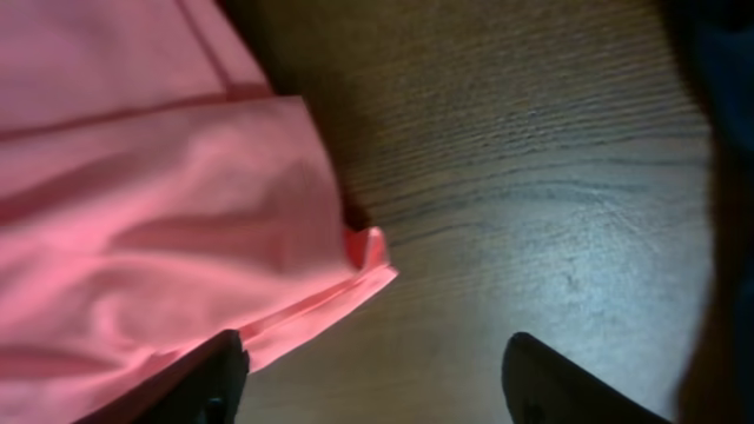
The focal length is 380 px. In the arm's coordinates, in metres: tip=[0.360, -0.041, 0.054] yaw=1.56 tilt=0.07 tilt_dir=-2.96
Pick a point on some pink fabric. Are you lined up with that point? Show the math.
Pink fabric: pixel (177, 240)
Spot straight below the gripper: (376, 253)
Gap right in the picture ≈ -0.075 m
Gap up in the picture ≈ 0.005 m
Picture right, in the arm's axes = (cos(yaw), sin(yaw)) = (cos(1.56), sin(1.56)) = (0.011, 1.000)
Picture up, in the arm's axes = (-sin(yaw), cos(yaw)) = (-1.000, 0.011)
Move = gap right · picture right + gap up · picture up = -0.075 · (0.011, 1.000) + 0.005 · (-1.000, 0.011) = (-0.006, -0.075) m
Goal = tip + move = (0.360, -0.041) + (-0.006, -0.075) = (0.354, -0.116) m
Length of the move = √((-0.006)² + (-0.075)²) = 0.075 m
Lined up (within 0.02 m)? 0.075 ≥ 0.02, so no
